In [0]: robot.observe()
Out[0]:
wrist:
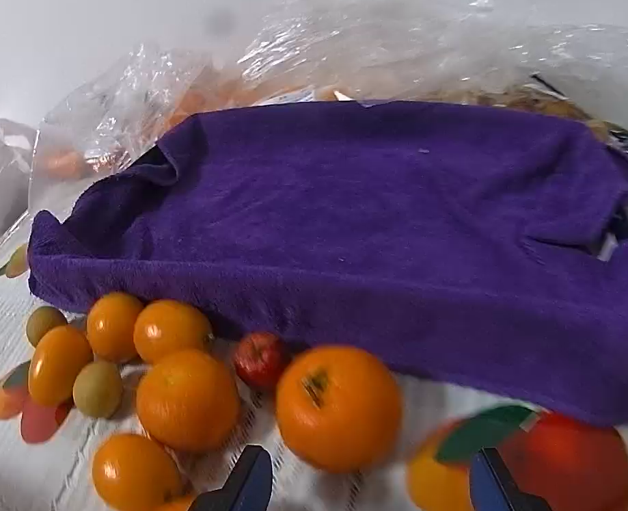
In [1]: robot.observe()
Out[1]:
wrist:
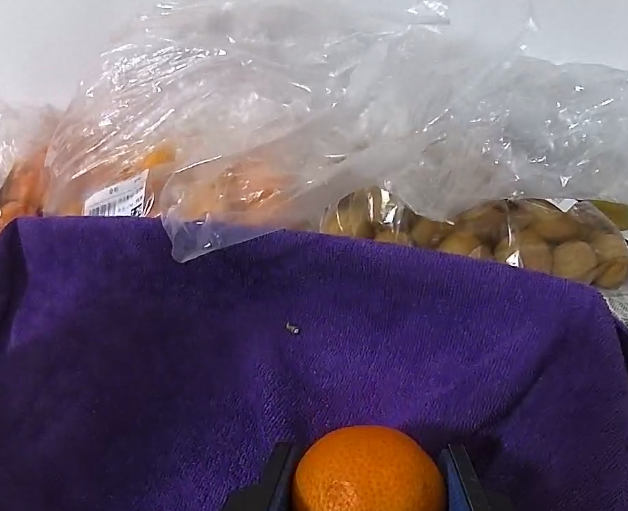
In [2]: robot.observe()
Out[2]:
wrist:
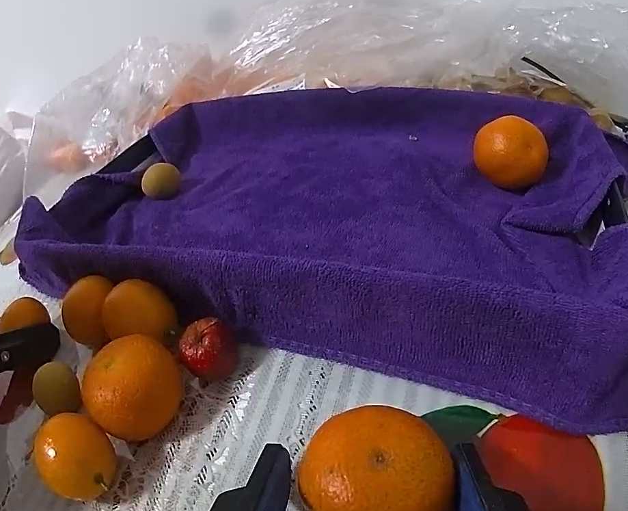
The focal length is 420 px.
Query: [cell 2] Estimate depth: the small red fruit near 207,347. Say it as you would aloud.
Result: One hundred forty-eight millimetres
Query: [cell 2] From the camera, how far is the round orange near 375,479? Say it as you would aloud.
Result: Eighty-six millimetres
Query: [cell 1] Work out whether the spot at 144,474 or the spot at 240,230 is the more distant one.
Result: The spot at 240,230
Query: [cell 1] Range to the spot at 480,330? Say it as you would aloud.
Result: One hundred thirty-six millimetres
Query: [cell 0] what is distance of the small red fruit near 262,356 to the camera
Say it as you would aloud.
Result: One hundred fifty-four millimetres
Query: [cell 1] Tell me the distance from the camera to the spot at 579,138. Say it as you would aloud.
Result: One hundred sixteen millimetres
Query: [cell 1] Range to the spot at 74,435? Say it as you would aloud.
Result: One hundred forty-five millimetres
